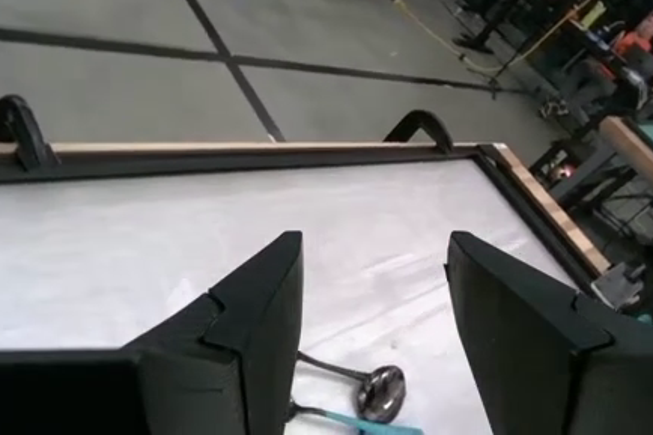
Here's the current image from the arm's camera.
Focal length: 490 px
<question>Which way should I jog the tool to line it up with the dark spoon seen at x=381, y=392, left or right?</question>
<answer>right</answer>
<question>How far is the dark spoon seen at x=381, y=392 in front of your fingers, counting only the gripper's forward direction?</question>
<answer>approximately 21.9 centimeters</answer>
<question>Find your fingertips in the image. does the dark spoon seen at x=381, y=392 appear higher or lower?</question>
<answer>lower</answer>
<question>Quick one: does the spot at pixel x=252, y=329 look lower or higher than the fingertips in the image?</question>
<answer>lower</answer>
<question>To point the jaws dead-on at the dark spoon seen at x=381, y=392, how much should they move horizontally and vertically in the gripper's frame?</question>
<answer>right 3.0 centimeters, down 25.6 centimeters</answer>
